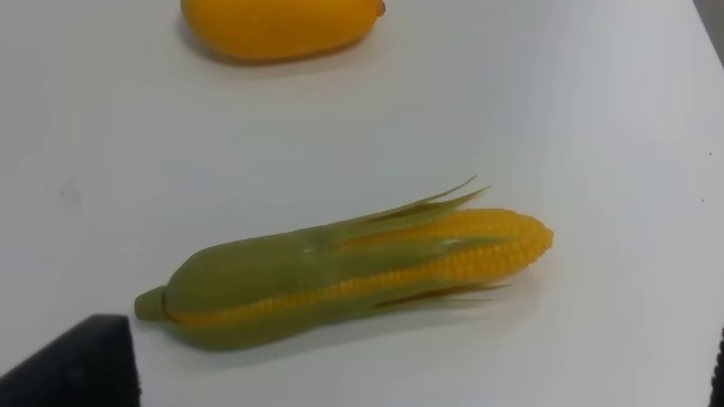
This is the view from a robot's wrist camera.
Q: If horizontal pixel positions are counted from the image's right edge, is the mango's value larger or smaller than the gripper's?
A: Larger
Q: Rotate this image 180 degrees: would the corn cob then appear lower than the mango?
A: No
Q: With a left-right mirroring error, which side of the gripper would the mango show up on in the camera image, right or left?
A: Right
